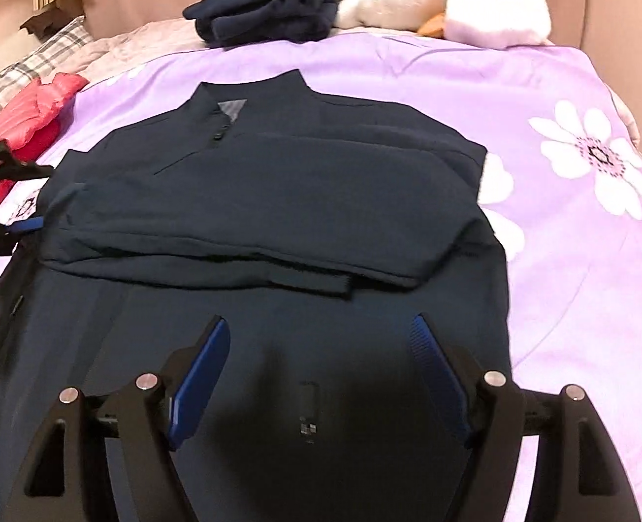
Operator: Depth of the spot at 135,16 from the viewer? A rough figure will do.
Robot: About 87 cm.
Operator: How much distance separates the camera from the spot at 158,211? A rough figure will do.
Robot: About 22 cm.
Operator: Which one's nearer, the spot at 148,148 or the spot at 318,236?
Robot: The spot at 318,236.
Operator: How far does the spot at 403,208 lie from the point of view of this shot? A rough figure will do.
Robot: About 20 cm.
